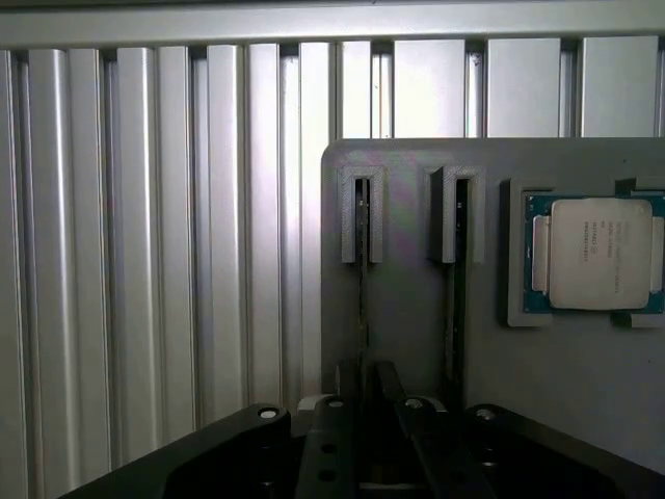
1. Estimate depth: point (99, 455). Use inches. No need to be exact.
7 inches
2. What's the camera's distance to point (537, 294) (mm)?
156 millimeters
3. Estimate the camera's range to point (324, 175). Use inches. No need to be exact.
7 inches
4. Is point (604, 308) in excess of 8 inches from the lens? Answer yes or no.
No
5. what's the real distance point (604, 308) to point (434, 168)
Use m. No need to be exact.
0.08 meters
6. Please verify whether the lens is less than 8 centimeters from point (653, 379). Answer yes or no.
No
